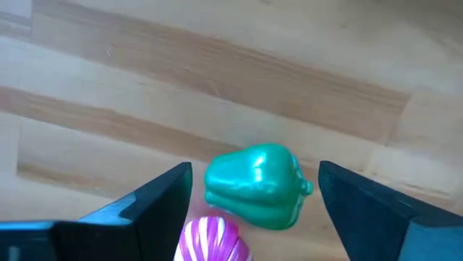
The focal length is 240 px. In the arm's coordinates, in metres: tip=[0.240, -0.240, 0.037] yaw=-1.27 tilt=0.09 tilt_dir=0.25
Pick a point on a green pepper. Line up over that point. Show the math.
Green pepper: at (257, 185)
Going straight down, the gripper lands at: (256, 171)
Error right in the picture: about -0.001 m
Error up in the picture: about -0.003 m
Picture right, in the arm's axes = (cos(yaw), sin(yaw)) = (cos(-1.27), sin(-1.27)) = (0.296, -0.955)
Picture up, in the arm's axes = (-sin(yaw), cos(yaw)) = (0.955, 0.296)
Move = error right * picture right + error up * picture up = -0.001 * (0.296, -0.955) + (-0.003) * (0.955, 0.296) = (-0.003, 0.000) m
Target = tip + move = (0.240, -0.240) + (-0.003, 0.000) = (0.237, -0.240) m
Distance to move = sqrt((-0.003)^2 + 0.000^2) = 0.003 m
Lined up before the move (within 0.02 m)? 0.003 < 0.02, so yes
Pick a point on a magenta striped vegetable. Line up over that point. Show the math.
Magenta striped vegetable: at (211, 240)
Going straight down, the gripper lands at: (256, 171)
Error right in the picture: about -0.023 m
Error up in the picture: about -0.046 m
Picture right, in the arm's axes = (cos(yaw), sin(yaw)) = (cos(-1.27), sin(-1.27)) = (0.296, -0.955)
Picture up, in the arm's axes = (-sin(yaw), cos(yaw)) = (0.955, 0.296)
Move = error right * picture right + error up * picture up = -0.023 * (0.296, -0.955) + (-0.046) * (0.955, 0.296) = (-0.051, 0.008) m
Target = tip + move = (0.240, -0.240) + (-0.051, 0.008) = (0.189, -0.232) m
Distance to move = sqrt((-0.051)^2 + 0.008^2) = 0.052 m
Lined up before the move (within 0.02 m)? 0.052 >= 0.02, so no
